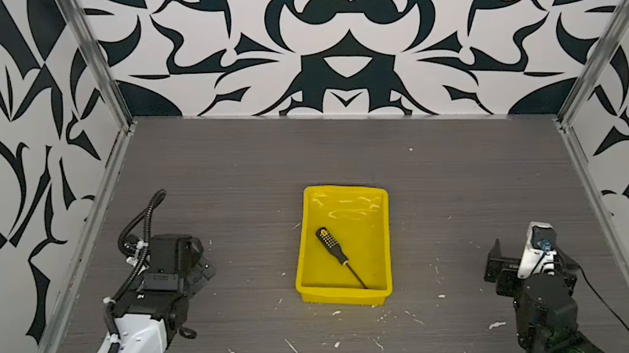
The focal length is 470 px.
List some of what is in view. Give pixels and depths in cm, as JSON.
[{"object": "yellow plastic bin", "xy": [344, 257], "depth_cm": 95.9}]
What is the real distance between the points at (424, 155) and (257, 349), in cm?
62.1
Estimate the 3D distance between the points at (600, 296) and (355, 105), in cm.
73.4
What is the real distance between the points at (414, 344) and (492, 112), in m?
0.693
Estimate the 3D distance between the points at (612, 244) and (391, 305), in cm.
53.7
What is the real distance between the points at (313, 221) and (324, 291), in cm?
20.9
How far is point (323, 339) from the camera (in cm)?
86.9
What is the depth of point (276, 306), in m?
0.912
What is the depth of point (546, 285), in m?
0.639
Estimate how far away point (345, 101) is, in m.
1.250
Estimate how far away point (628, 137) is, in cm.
103.0
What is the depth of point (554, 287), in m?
0.635
